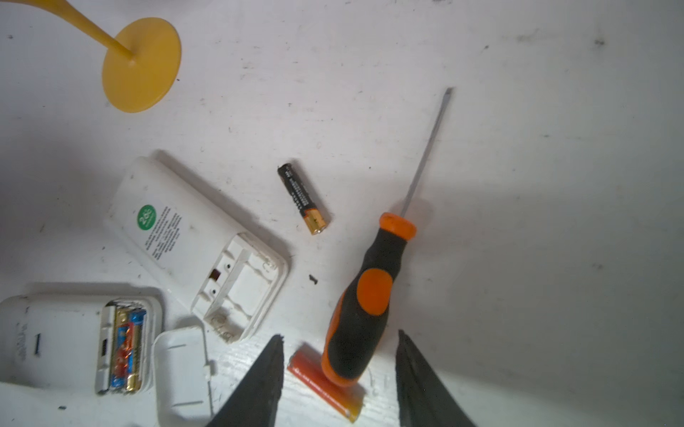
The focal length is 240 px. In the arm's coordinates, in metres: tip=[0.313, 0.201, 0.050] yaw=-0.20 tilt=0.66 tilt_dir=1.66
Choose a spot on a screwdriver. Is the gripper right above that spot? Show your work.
Screwdriver: pixel (362, 310)
Spot straight below the gripper: (346, 332)
Offset right in the picture ≈ 0.008 m
Offset up in the picture ≈ 0.009 m
Picture right, in the arm's axes = (cos(yaw), sin(yaw)) = (cos(-0.20), sin(-0.20)) = (0.980, -0.199)
Picture up, in the arm's axes = (-sin(yaw), cos(yaw)) = (0.199, 0.980)
Move = offset right · picture right + offset up · picture up = 0.008 · (0.980, -0.199) + 0.009 · (0.199, 0.980) = (0.010, 0.007) m
Goal = tip + move = (0.313, 0.201) + (0.010, 0.007) = (0.323, 0.208) m
Length of the move = √(0.010² + 0.007²) = 0.012 m
Lined up (within 0.02 m)? 0.012 < 0.02, so yes
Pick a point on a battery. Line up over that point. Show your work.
Battery: pixel (310, 212)
Spot straight below the gripper: (346, 332)
Offset right in the picture ≈ -0.022 m
Offset up in the picture ≈ 0.055 m
Picture right, in the arm's axes = (cos(yaw), sin(yaw)) = (cos(-0.20), sin(-0.20)) = (0.980, -0.199)
Picture up, in the arm's axes = (-sin(yaw), cos(yaw)) = (0.199, 0.980)
Move = offset right · picture right + offset up · picture up = -0.022 · (0.980, -0.199) + 0.055 · (0.199, 0.980) = (-0.011, 0.058) m
Goal = tip + move = (0.313, 0.201) + (-0.011, 0.058) = (0.302, 0.259) m
Length of the move = √((-0.011)² + 0.058²) = 0.059 m
Lined up already (within 0.02 m)? 0.059 ≥ 0.02, so no
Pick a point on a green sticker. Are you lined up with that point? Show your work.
Green sticker: pixel (148, 214)
Spot straight below the gripper: (346, 332)
Offset right in the picture ≈ -0.125 m
Offset up in the picture ≈ 0.056 m
Picture right, in the arm's axes = (cos(yaw), sin(yaw)) = (cos(-0.20), sin(-0.20)) = (0.980, -0.199)
Picture up, in the arm's axes = (-sin(yaw), cos(yaw)) = (0.199, 0.980)
Move = offset right · picture right + offset up · picture up = -0.125 · (0.980, -0.199) + 0.056 · (0.199, 0.980) = (-0.111, 0.080) m
Goal = tip + move = (0.313, 0.201) + (-0.111, 0.080) = (0.202, 0.281) m
Length of the move = √((-0.111)² + 0.080²) = 0.137 m
Lined up (within 0.02 m)? 0.137 ≥ 0.02, so no
